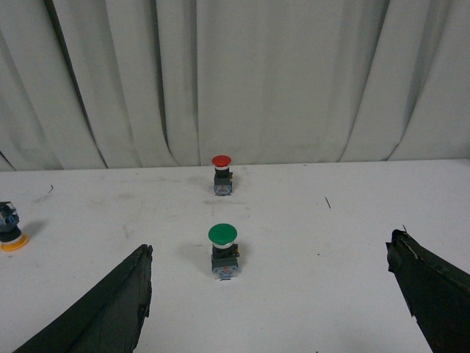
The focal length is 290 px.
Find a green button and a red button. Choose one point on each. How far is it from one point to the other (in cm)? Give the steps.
Green button: pixel (222, 233), depth ≈ 41.0 cm
Red button: pixel (221, 161), depth ≈ 56.2 cm
Offset in the image plane ≈ 11.1 cm
Depth offset = 56.2 - 41.0 = 15.2 cm
Total distance = sqrt(offset in the image plane^2 + depth offset^2) = sqrt(11.1^2 + 15.2^2) = 18.8 cm
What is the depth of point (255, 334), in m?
0.349
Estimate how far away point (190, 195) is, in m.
0.601
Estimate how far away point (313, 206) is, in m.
0.561
